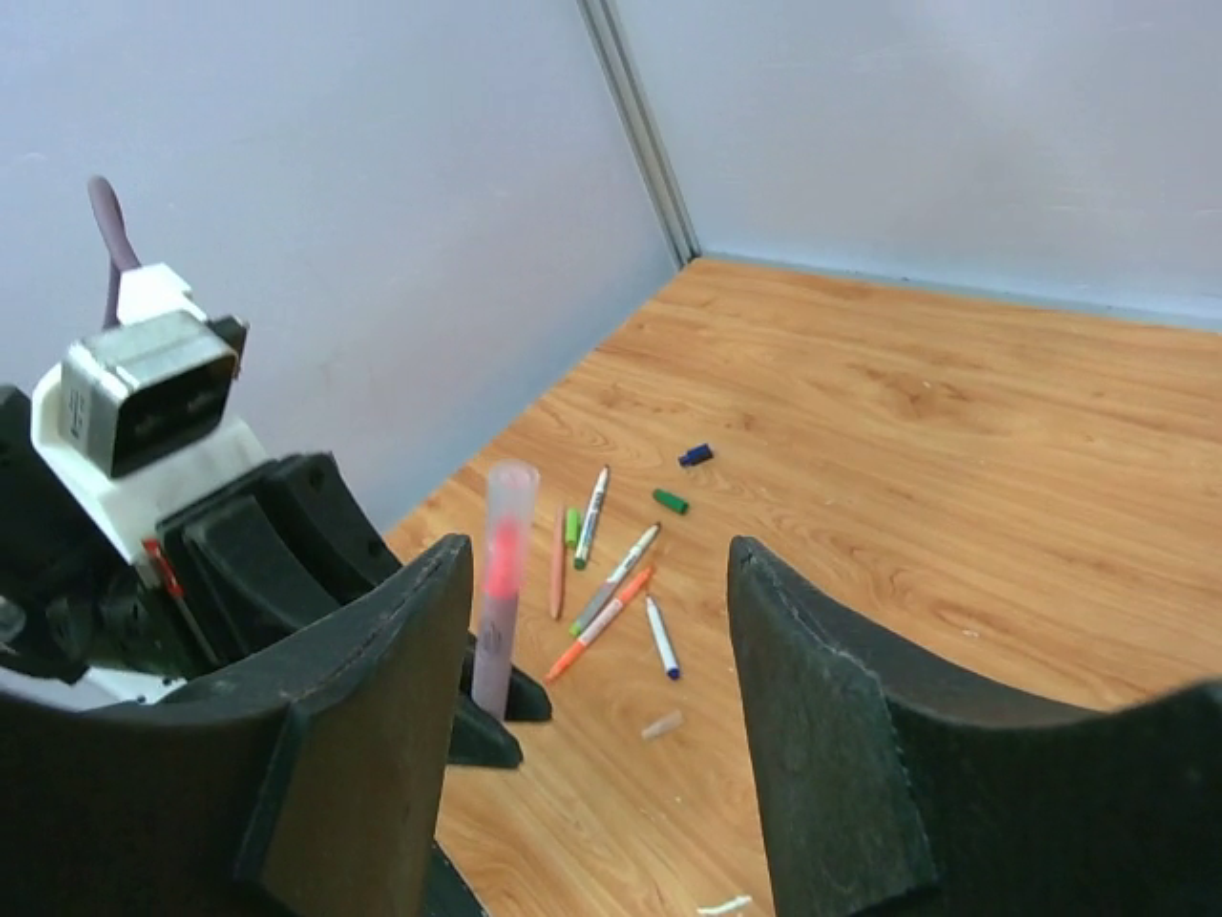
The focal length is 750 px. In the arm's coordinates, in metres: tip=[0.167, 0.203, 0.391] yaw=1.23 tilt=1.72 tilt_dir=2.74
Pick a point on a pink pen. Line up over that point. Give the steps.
Pink pen: at (510, 478)
Where the gripper would land: below the picture
Gap right in the picture: about -0.022 m
Gap up in the picture: about 0.037 m
Picture right, in the arm's axes = (cos(yaw), sin(yaw)) = (cos(1.23), sin(1.23)) = (0.334, 0.942)
Picture up, in the arm's axes = (-sin(yaw), cos(yaw)) = (-0.942, 0.334)
Move = gap right * picture right + gap up * picture up = -0.022 * (0.334, 0.942) + 0.037 * (-0.942, 0.334) = (-0.042, -0.008) m
Target = tip + move = (0.167, 0.203) + (-0.042, -0.008) = (0.125, 0.195) m
Distance to move = sqrt((-0.042)^2 + (-0.008)^2) = 0.043 m
Already lined up (within 0.02 m)? 0.043 >= 0.02, so no
